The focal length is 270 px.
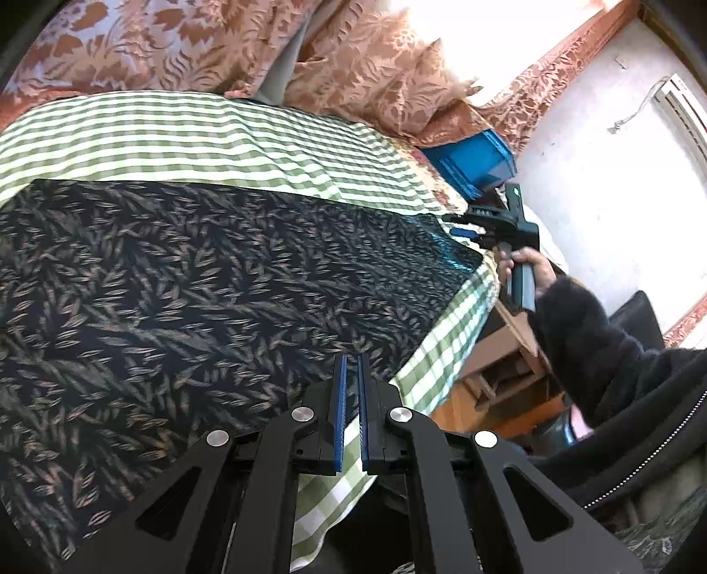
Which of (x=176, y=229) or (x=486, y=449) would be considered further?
(x=176, y=229)

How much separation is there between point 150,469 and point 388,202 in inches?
18.94

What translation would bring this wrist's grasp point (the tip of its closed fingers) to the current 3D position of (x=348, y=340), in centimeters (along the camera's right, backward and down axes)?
(-0.4, -6.6, -0.2)

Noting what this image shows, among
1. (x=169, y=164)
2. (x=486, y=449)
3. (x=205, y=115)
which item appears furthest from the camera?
(x=205, y=115)

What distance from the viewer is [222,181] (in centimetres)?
23.4

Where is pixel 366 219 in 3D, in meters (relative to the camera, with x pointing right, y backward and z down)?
(0.015, -0.332, -0.095)

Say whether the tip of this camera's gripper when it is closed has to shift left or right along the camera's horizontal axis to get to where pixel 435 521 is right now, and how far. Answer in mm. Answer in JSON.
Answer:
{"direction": "right", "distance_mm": 18}

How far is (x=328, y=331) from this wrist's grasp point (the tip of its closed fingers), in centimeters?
6.4

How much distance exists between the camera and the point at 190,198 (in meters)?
0.171

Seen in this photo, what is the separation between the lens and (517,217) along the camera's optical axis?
352 mm

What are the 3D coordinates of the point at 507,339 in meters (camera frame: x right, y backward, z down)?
(0.541, -0.844, 0.157)

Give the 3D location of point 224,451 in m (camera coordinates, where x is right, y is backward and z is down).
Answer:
(-0.037, -0.063, 0.045)

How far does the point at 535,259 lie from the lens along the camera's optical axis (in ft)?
1.134

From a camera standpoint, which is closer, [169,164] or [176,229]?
[176,229]

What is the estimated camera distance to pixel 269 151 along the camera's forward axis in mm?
332

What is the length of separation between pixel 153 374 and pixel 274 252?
13.0 cm

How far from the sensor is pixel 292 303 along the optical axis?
7.40 inches

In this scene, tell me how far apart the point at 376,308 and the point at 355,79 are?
51.6 cm

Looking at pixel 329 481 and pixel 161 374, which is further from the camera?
pixel 329 481

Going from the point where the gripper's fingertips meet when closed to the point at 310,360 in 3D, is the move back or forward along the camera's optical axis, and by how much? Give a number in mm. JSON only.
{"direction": "forward", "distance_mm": 38}

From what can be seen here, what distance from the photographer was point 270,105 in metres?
0.410

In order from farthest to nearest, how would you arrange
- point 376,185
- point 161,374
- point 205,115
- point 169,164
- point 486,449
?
1. point 376,185
2. point 205,115
3. point 169,164
4. point 161,374
5. point 486,449

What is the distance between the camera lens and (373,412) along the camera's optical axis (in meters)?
0.087

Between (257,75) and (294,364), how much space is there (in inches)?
17.51

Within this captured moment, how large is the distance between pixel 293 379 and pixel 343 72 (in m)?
0.554

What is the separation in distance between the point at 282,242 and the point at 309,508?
19.6 centimetres

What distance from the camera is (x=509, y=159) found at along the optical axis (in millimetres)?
717
